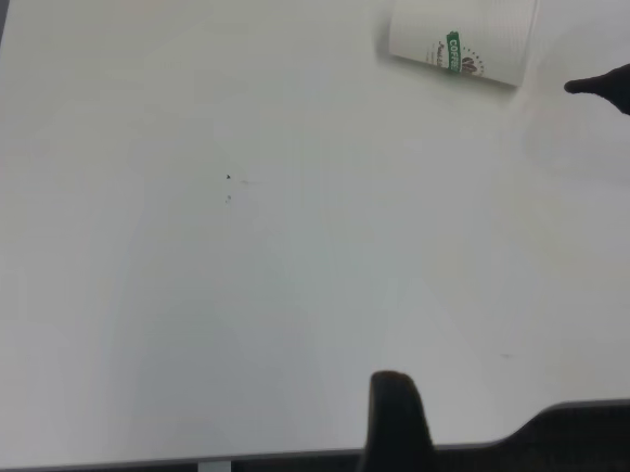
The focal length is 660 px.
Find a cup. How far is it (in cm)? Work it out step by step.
Position in the image: (464, 43)
Edge pixels: (390, 24), (527, 44)
Size in the image = sqrt((527 - 390)^2 + (44 - 24)^2) = 138 px
Physical size: about 11.8 cm
Distance from the camera = focal length * physical size / size in the image = 660 * 11.8 / 138 = 56.4 cm
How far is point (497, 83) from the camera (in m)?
0.63
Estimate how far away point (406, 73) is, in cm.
63.2
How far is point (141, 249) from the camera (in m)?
0.55
